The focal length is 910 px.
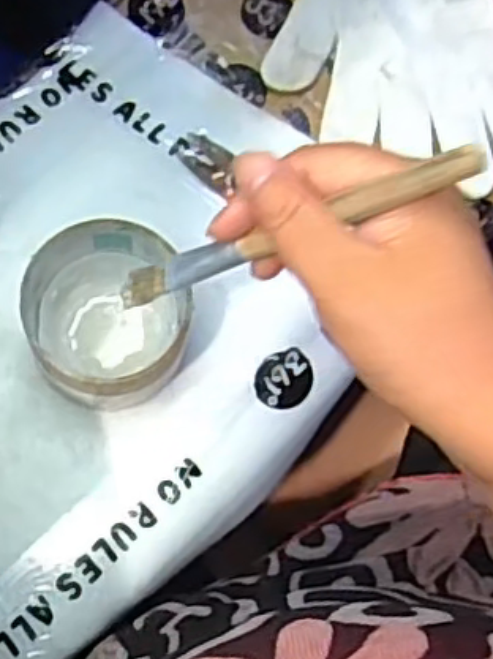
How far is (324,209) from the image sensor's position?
0.314m

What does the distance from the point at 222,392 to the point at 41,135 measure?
0.584 ft

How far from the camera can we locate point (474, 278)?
311mm

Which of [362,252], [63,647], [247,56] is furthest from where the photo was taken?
[247,56]

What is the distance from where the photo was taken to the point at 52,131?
509 mm

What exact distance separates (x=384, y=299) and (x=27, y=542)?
236 millimetres

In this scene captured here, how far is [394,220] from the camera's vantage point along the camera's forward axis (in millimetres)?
314

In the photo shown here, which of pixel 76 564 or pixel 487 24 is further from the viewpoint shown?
pixel 487 24

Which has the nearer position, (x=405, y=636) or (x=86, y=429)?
(x=405, y=636)

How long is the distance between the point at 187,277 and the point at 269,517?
41.7 cm

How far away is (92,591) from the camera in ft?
1.440

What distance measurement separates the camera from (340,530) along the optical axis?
51.9 centimetres

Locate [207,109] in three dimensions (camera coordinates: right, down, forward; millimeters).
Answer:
(-23, -125, 524)

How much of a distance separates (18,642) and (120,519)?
0.251ft

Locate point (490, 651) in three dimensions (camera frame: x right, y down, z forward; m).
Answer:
(0.083, 0.110, 0.319)

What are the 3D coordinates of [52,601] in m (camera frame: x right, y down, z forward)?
(-0.094, 0.133, 0.435)

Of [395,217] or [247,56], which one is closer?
[395,217]

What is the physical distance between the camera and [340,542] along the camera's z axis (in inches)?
20.25

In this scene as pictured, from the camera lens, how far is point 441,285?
0.306 meters

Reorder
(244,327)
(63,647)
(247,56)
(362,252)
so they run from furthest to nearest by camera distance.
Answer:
1. (247,56)
2. (244,327)
3. (63,647)
4. (362,252)

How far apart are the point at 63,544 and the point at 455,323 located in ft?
0.778

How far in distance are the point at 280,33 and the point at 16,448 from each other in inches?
11.19

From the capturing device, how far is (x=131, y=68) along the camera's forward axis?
20.69 inches
